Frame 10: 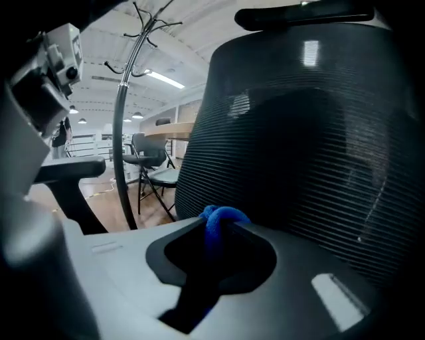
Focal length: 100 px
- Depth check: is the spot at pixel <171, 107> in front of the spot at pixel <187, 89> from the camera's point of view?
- No
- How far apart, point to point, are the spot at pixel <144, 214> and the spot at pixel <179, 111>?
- Approximately 4.35 metres
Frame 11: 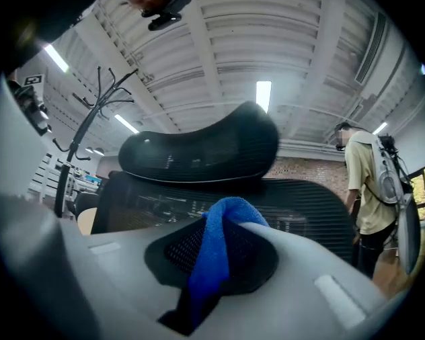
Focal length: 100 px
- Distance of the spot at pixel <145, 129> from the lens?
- Approximately 3.02 metres
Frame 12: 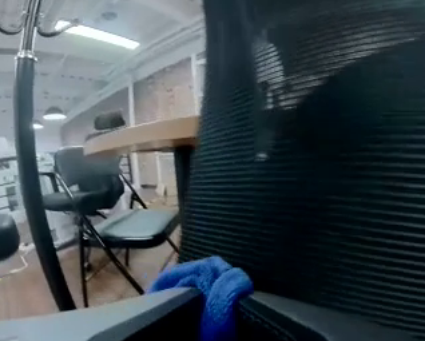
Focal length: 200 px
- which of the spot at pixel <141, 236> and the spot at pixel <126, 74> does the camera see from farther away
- The spot at pixel <126, 74>
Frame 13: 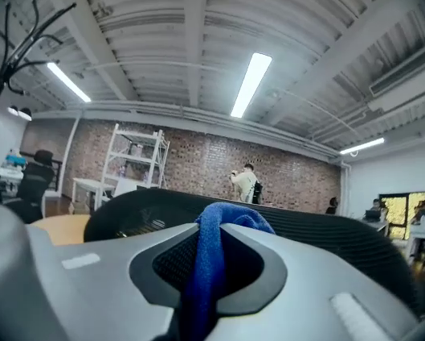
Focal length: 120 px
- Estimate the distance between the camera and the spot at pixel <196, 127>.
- Approximately 2.70 metres
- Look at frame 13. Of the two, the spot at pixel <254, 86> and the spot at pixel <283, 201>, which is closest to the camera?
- The spot at pixel <254, 86>
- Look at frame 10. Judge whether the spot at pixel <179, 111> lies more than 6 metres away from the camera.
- No
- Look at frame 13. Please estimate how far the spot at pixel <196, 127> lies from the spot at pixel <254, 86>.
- Approximately 1.73 metres
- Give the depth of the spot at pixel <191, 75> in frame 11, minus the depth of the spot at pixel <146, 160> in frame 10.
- 0.22 metres
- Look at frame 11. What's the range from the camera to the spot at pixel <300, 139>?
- Approximately 2.31 metres
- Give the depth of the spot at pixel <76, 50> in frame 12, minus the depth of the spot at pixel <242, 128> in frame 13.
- 0.43 metres
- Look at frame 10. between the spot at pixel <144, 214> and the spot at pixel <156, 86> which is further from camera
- The spot at pixel <156, 86>
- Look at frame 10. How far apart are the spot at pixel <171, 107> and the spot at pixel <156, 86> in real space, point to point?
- Approximately 1.37 metres
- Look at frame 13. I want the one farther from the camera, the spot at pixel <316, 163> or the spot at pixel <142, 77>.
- The spot at pixel <316, 163>
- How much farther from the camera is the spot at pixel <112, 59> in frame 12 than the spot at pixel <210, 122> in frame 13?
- 0.89 metres
